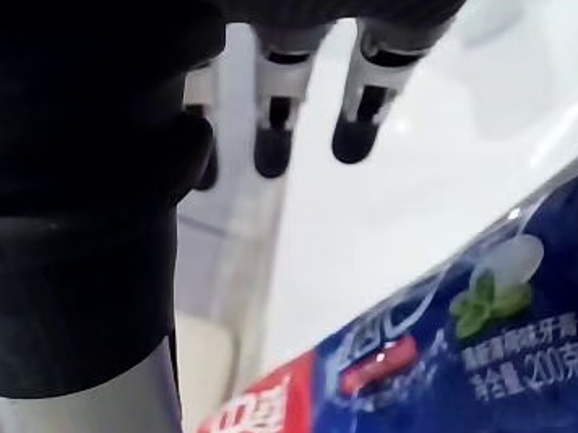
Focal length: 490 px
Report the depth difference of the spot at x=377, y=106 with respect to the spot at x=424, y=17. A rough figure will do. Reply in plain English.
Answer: In this image, the spot at x=377, y=106 is behind the spot at x=424, y=17 by roughly 6cm.
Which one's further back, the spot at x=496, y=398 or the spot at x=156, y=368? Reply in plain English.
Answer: Between the spot at x=156, y=368 and the spot at x=496, y=398, the one that lies farther from the camera is the spot at x=496, y=398.
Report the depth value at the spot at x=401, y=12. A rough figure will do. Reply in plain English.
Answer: From the lens, the spot at x=401, y=12 is about 9cm away.
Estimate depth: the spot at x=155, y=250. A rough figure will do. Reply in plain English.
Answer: The z-distance from the camera to the spot at x=155, y=250 is 6cm.
